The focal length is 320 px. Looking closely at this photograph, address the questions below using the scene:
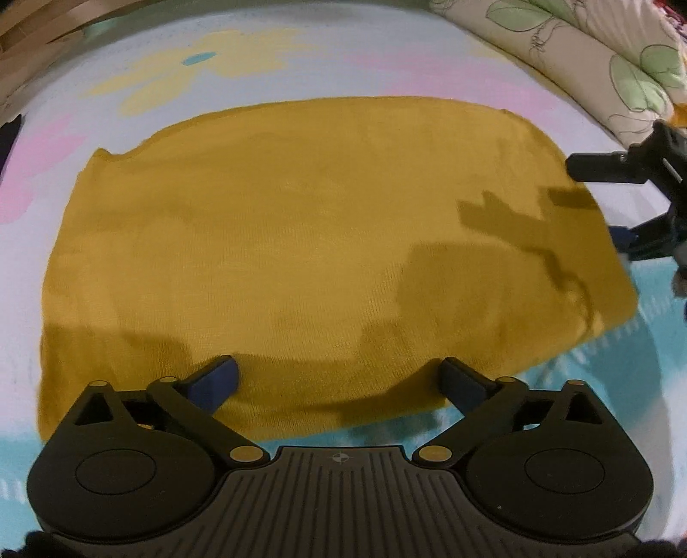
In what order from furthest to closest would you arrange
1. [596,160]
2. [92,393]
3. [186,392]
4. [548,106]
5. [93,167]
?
[548,106] → [93,167] → [596,160] → [186,392] → [92,393]

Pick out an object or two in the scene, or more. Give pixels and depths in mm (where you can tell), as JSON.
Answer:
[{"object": "leaf-print pillow", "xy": [601, 65]}, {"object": "flower-print sheet", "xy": [241, 65], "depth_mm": 300}, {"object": "mustard-yellow garment", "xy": [309, 241], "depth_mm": 172}]

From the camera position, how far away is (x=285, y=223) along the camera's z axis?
177 millimetres

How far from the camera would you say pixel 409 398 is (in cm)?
13.6

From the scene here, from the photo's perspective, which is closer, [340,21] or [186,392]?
[186,392]

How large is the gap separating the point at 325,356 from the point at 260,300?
0.138 ft

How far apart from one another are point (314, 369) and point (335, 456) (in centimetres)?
7.8

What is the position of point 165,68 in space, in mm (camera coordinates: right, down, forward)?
(-234, -292, 303)

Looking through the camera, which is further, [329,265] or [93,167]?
[93,167]

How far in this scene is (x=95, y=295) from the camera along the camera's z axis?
0.473ft

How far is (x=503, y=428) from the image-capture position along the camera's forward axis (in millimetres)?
72

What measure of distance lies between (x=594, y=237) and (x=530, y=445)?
21.6 centimetres

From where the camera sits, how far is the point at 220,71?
11.50 inches

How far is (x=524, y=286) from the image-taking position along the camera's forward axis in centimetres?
16.6

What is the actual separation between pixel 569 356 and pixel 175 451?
0.19 meters

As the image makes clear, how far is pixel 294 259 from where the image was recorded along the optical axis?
0.17 metres

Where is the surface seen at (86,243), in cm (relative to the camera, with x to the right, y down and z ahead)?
(-17.0, -3.0, 16.3)

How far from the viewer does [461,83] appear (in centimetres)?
31.0
